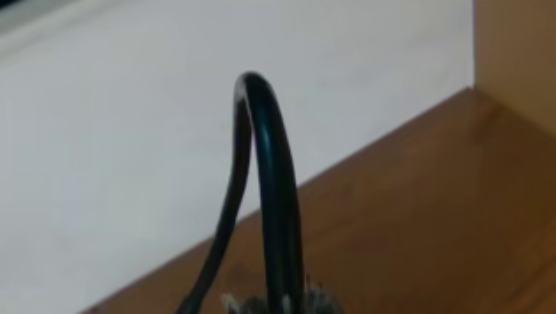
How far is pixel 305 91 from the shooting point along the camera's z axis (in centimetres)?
77.8

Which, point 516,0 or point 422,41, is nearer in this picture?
point 516,0

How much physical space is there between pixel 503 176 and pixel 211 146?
396 mm

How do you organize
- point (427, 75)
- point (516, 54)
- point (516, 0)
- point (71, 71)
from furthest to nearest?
point (427, 75) → point (516, 54) → point (516, 0) → point (71, 71)

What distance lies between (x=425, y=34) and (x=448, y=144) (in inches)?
6.47

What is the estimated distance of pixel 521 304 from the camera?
2.078 feet

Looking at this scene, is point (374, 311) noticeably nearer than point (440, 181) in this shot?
Yes

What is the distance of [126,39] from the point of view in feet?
2.054

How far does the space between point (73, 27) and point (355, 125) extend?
428 mm

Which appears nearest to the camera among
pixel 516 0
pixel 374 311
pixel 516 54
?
pixel 374 311

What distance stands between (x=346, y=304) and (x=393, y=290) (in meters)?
0.059

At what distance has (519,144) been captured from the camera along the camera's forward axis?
0.816 m

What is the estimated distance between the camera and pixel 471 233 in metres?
0.721

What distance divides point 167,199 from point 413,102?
405 mm

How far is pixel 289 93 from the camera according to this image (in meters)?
0.768

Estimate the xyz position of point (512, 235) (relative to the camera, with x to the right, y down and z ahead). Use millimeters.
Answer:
(287, 95, 704)

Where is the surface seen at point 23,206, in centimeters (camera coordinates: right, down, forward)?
(-29.3, 5.7, 65.9)

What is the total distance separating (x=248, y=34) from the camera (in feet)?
2.286

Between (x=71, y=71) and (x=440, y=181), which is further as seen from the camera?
(x=440, y=181)

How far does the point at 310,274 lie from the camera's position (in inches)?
28.78

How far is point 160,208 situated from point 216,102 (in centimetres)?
16.1

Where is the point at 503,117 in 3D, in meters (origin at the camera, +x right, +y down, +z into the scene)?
(0.340, -0.059, 0.866)

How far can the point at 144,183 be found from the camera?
72.5cm
